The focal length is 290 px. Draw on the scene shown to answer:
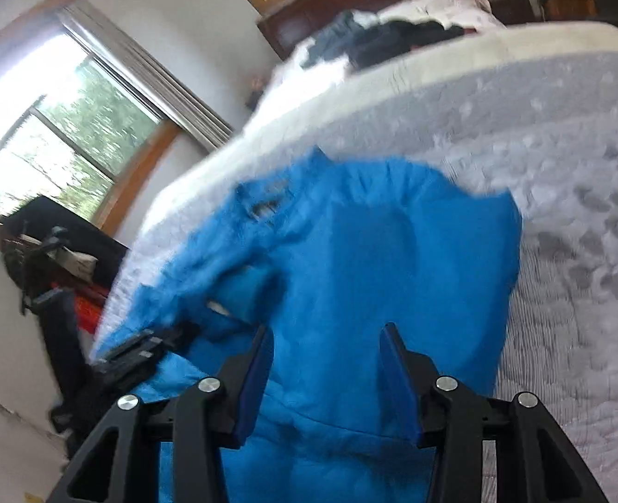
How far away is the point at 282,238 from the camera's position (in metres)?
0.302

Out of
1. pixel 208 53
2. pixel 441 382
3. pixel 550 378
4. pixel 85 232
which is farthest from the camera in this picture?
pixel 208 53

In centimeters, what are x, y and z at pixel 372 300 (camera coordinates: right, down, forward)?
(3.8, 3.0, 16.6)

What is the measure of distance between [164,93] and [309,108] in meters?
1.847

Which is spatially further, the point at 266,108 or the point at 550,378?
the point at 266,108

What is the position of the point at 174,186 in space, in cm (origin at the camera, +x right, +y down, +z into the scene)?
(-45.8, -22.0, 87.8)

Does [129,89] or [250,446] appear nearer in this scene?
[250,446]

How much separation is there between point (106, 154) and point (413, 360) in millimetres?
2221

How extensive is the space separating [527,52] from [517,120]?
19.0 cm

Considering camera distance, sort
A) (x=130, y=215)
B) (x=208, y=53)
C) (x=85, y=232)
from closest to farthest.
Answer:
(x=85, y=232)
(x=130, y=215)
(x=208, y=53)

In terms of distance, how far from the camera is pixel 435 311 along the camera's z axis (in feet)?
0.485

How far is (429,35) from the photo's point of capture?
0.531m

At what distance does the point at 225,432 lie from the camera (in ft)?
0.202

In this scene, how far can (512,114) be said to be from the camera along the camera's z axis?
0.214 m

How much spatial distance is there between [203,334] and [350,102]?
16.01 inches

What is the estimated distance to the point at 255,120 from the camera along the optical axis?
180.9cm

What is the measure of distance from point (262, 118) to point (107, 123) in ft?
3.985

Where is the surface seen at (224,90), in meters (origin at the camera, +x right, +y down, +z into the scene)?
(-0.837, -1.562, 2.378)

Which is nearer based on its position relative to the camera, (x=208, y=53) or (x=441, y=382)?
(x=441, y=382)

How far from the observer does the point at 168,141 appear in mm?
1877

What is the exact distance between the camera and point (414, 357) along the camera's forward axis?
0.090 meters

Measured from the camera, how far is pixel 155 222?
80.6cm

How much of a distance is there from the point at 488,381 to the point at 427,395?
3.38 inches
